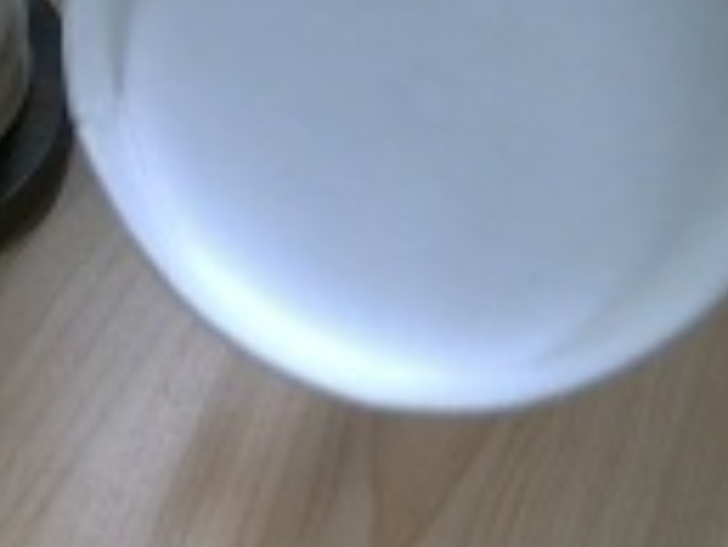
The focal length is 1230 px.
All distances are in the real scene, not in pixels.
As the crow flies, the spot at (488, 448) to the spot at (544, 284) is 12 centimetres.
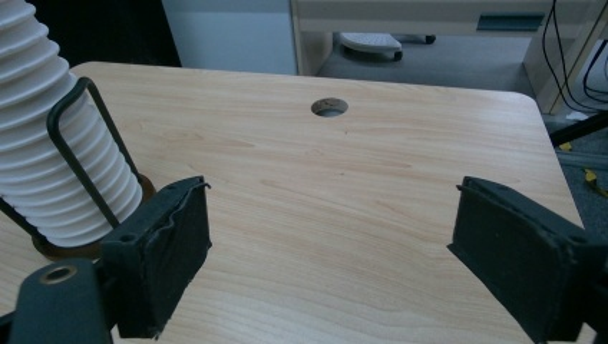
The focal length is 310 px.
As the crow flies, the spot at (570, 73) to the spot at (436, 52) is 79 centimetres.
